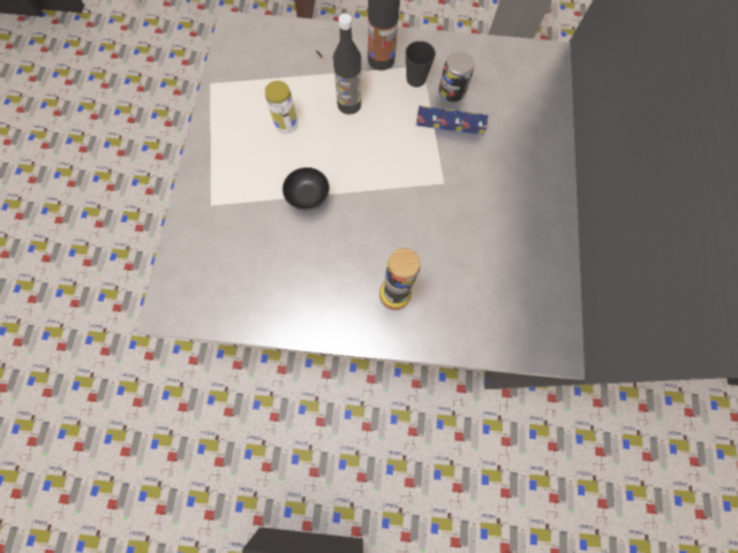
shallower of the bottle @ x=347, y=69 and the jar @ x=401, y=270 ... The jar
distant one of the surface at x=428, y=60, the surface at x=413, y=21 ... The surface at x=413, y=21
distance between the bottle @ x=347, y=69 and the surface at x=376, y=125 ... 0.7 ft
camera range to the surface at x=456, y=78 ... 3.9 ft
